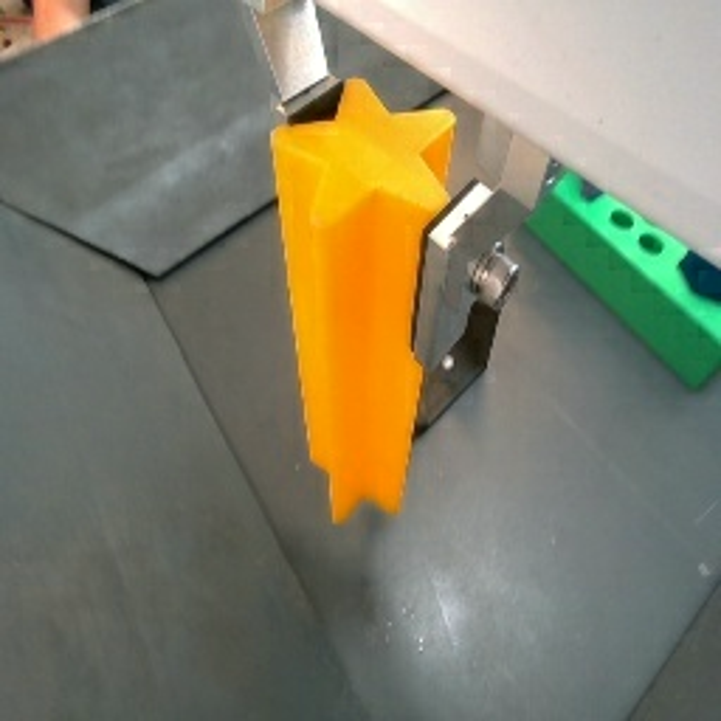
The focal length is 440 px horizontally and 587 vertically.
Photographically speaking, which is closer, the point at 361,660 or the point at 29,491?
the point at 29,491

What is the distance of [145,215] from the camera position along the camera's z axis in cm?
48.6

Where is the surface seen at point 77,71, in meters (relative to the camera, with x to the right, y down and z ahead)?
(-0.292, -0.230, 0.462)

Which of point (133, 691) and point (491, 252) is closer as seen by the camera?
point (491, 252)

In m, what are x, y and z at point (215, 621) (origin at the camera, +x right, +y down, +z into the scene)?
(-0.086, 0.122, 0.273)

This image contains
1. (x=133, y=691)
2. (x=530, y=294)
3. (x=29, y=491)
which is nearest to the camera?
(x=133, y=691)

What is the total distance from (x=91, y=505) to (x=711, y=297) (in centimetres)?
49.8

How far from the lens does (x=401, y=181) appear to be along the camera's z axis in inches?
4.69

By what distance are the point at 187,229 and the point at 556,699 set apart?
0.482 m

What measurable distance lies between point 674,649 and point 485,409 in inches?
7.24

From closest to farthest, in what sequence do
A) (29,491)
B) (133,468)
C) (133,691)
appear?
(133,691), (29,491), (133,468)

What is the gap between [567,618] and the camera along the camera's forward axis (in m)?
0.319

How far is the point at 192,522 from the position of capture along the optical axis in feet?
1.024

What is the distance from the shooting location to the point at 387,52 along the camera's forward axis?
59.2cm

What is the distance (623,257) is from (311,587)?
35.8 centimetres

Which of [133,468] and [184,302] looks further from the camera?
[184,302]

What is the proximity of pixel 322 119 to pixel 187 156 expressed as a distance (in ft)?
1.392

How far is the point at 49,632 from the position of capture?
0.220 metres

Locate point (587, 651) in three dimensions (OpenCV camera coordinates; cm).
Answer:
(16.7, 15.5, 30.9)

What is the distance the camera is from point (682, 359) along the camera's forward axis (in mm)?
392

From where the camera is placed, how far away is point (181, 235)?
50.0cm

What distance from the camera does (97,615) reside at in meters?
0.237

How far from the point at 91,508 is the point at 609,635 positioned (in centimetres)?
36.1
